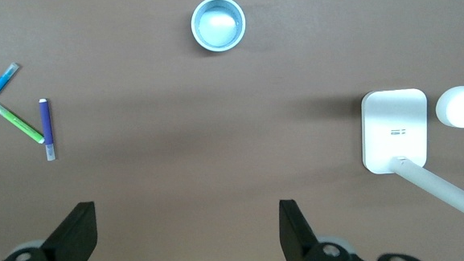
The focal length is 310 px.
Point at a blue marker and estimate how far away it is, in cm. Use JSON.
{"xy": [43, 103], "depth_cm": 63.9}
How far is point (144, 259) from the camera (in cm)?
69.1
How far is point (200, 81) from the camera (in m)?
0.628
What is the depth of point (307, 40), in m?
0.606
